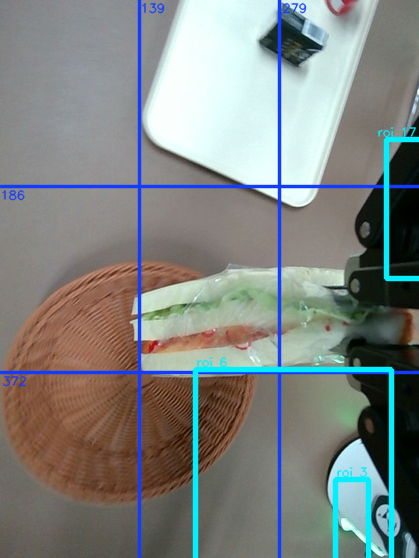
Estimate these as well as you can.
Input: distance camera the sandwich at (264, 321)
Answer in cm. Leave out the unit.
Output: 13.4
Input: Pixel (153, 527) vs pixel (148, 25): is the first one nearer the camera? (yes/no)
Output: No.
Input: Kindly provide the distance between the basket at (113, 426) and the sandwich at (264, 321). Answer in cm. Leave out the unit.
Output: 38.0
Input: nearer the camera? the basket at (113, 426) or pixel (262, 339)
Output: pixel (262, 339)
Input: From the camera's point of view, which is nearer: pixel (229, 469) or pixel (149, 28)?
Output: pixel (149, 28)
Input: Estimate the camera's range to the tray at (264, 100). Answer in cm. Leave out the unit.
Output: 47.2
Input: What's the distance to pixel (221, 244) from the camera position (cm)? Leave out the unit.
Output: 47.8
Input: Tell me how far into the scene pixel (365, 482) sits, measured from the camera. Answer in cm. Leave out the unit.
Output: 54.2
